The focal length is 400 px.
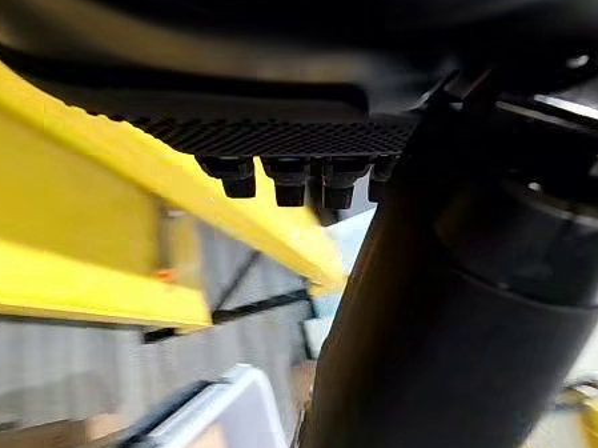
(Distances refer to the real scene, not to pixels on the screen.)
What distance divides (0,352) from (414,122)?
2.837ft

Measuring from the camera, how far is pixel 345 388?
6.8 centimetres

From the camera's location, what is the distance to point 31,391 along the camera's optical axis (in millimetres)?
734

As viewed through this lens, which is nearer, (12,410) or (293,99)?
(293,99)

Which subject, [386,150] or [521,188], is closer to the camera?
[521,188]

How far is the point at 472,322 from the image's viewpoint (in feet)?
0.17

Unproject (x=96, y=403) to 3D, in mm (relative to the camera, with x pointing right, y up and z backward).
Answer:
(-420, -373, -853)

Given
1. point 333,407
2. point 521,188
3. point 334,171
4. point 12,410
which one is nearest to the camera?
point 521,188

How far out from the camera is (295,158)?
0.11 m

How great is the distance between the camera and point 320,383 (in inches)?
3.07

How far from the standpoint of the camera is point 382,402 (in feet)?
0.21

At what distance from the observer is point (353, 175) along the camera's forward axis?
0.433 feet

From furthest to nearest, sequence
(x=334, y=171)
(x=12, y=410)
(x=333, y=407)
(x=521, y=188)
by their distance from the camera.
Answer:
(x=12, y=410) → (x=334, y=171) → (x=333, y=407) → (x=521, y=188)

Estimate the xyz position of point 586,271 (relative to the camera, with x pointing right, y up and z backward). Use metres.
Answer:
(0.034, -0.006, -0.047)

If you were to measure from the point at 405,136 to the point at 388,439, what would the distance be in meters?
0.05

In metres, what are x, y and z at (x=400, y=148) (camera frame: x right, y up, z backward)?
(0.020, 0.015, -0.081)

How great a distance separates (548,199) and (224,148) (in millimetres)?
70

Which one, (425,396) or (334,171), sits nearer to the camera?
(425,396)

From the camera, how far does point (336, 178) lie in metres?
0.14

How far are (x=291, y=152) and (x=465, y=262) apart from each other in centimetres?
5.4

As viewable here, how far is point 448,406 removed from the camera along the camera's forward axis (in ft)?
0.19

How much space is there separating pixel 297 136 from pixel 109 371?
3.240ft
